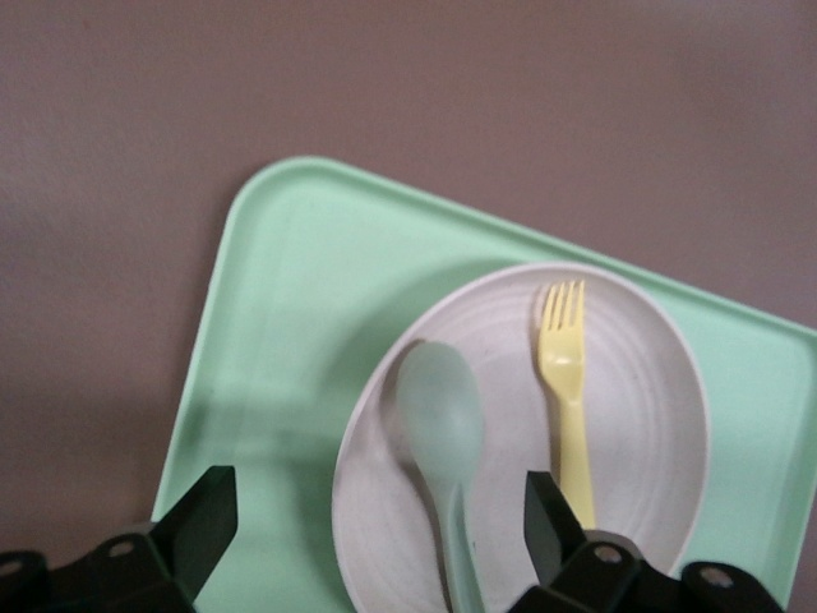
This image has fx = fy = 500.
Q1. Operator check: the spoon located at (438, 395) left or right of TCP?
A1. Right.

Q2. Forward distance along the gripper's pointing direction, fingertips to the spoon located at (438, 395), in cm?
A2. Around 2.9 cm.

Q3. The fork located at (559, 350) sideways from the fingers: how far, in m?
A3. Right 0.078 m.

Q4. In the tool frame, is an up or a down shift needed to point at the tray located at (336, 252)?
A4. Up.

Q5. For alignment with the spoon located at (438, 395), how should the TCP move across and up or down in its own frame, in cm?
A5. Right 2.0 cm, then up 2.8 cm.

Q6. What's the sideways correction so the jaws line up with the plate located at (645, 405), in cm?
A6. Right 12.5 cm.

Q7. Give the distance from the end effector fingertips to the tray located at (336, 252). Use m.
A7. Around 0.098 m.

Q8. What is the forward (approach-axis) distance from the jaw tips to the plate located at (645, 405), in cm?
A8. Around 8.1 cm.

